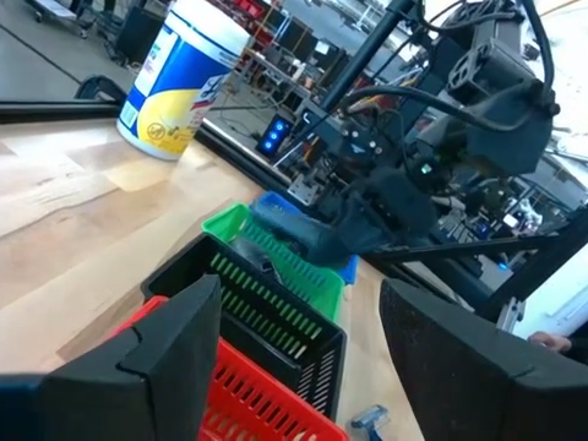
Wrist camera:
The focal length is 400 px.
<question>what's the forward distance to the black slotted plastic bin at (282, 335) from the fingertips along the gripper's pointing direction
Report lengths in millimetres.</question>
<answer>about 227 millimetres</answer>
